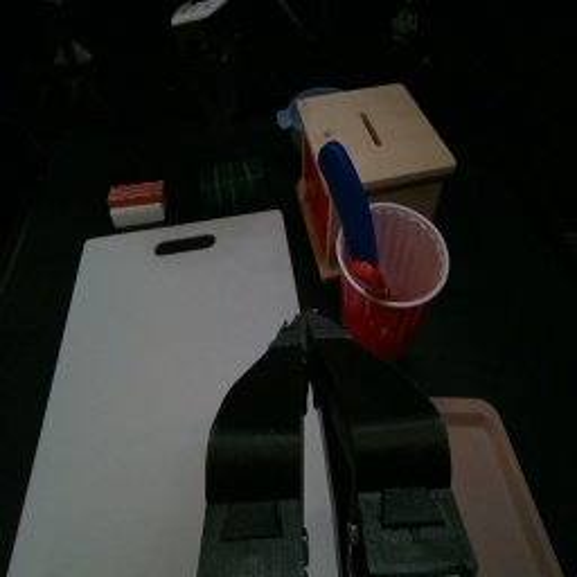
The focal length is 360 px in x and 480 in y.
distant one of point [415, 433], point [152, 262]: point [152, 262]
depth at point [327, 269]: 44.8 cm
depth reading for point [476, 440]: 34.4 cm
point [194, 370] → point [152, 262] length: 15.2 cm
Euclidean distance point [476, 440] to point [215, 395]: 26.4 cm
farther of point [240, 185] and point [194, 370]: point [240, 185]
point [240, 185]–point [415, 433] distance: 48.3 cm
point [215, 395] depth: 37.0 cm
